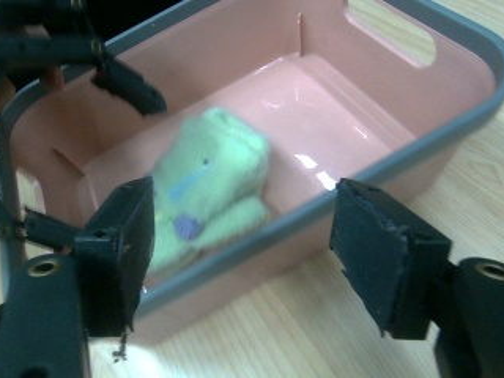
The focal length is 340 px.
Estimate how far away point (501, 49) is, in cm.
15.9
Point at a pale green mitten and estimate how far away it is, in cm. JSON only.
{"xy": [210, 172], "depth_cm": 21.4}
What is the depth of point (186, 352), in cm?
21.2
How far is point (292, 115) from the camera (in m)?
0.28
